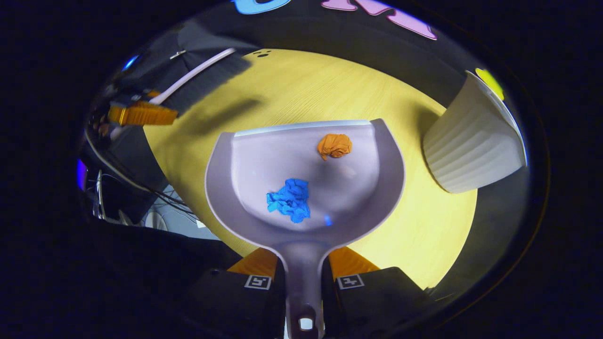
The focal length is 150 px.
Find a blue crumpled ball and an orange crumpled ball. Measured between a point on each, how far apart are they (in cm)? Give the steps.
Blue crumpled ball: at (289, 199), depth ≈ 15.4 cm
Orange crumpled ball: at (334, 145), depth ≈ 15.7 cm
Difference across the image ≈ 8.1 cm
Depth difference = 15.7 - 15.4 = 0.3 cm
Distance = √(difference across the image² + depth difference²) = √(8.1² + 0.3²) = 8.1 cm
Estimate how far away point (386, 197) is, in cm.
12.2
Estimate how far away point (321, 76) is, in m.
0.26
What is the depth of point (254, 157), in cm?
17.1
